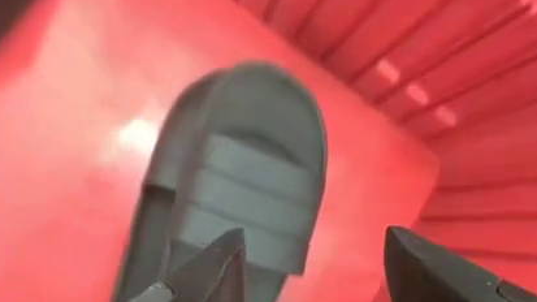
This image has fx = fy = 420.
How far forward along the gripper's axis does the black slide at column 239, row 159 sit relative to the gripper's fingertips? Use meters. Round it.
Approx. 0.14 meters.
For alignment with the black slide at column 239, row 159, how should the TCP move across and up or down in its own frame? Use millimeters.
Left 31 millimeters and down 26 millimeters.
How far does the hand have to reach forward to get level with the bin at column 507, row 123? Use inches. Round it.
Approx. 8 inches.
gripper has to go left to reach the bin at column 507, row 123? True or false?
False.
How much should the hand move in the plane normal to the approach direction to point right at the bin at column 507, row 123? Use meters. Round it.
Right 0.16 meters and down 0.02 meters.
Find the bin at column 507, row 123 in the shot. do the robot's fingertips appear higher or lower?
Lower.
